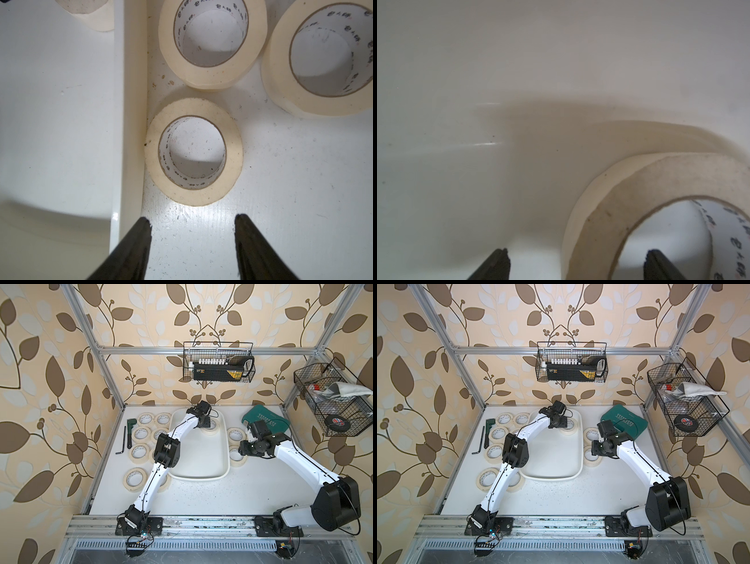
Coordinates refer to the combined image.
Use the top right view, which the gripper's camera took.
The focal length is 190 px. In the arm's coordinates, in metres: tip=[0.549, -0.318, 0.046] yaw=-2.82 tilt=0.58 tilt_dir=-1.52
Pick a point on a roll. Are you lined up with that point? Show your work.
Roll: at (691, 175)
Spot straight below the gripper: (577, 259)
Gap right in the picture ≈ 0.048 m
Gap up in the picture ≈ 0.038 m
Picture right, in the arm's axes = (cos(yaw), sin(yaw)) = (cos(-2.82), sin(-2.82)) = (-0.949, -0.316)
Picture up, in the arm's axes = (-sin(yaw), cos(yaw)) = (0.316, -0.949)
Move = gap right · picture right + gap up · picture up = 0.048 · (-0.949, -0.316) + 0.038 · (0.316, -0.949) = (-0.034, -0.051) m
New position = tip + move = (0.549, -0.318) + (-0.034, -0.051) = (0.515, -0.369) m
Length of the move = √((-0.034)² + (-0.051)²) = 0.061 m
Lined up (within 0.02 m)? 0.061 ≥ 0.02, so no
